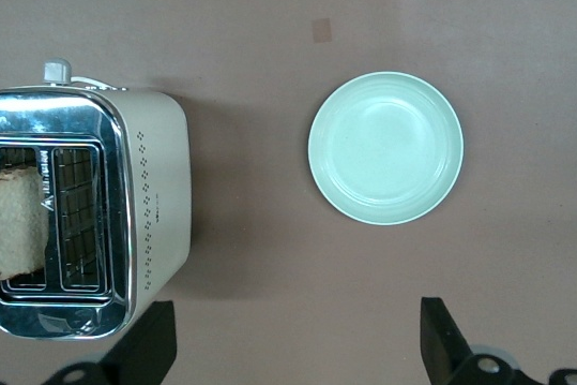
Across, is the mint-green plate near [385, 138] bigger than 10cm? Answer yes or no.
Yes

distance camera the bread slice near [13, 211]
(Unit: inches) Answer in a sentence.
The range from the camera to the bread slice near [13, 211] is 14.8in.

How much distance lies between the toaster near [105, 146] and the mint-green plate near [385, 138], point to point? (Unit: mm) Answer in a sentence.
distance from the toaster near [105, 146] to the mint-green plate near [385, 138] is roughly 328mm

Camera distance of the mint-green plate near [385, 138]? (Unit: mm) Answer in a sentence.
Along the camera's viewing axis, the mint-green plate near [385, 138] is 548mm out.

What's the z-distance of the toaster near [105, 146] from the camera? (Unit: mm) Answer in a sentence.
The toaster near [105, 146] sits 379mm from the camera.

